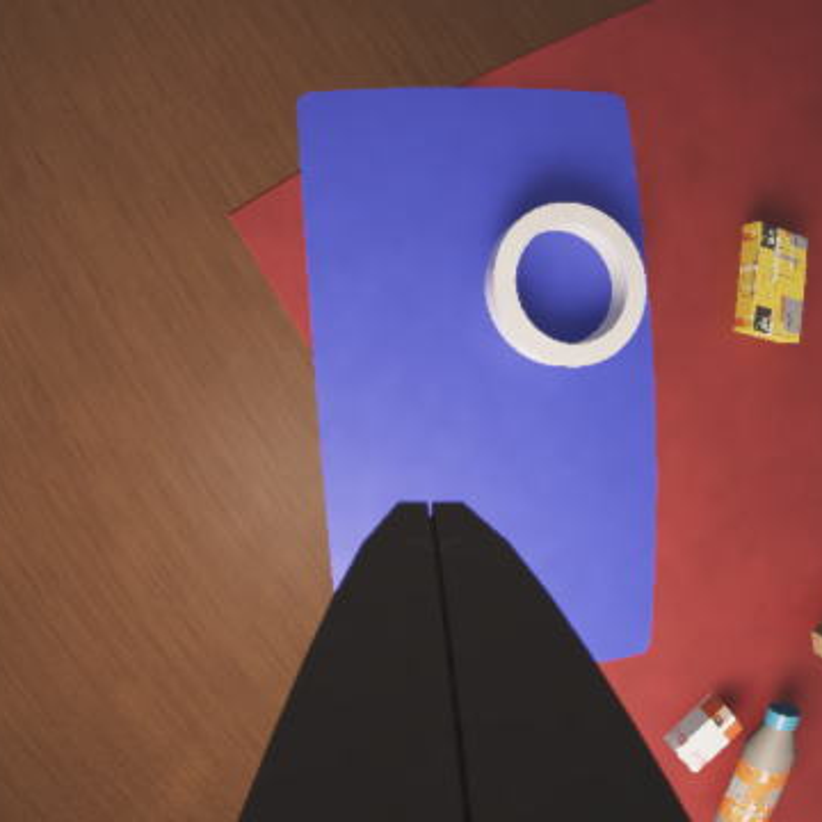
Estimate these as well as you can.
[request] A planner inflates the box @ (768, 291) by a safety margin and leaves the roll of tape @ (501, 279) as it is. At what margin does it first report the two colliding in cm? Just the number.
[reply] 9.1
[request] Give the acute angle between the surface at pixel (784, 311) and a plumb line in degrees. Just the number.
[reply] 90
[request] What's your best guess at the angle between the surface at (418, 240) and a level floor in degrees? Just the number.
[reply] 0
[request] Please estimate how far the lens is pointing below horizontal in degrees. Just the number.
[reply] 81
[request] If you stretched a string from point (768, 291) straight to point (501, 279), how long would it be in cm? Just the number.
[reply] 20.3
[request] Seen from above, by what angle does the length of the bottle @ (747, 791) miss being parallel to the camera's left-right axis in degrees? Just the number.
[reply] 82
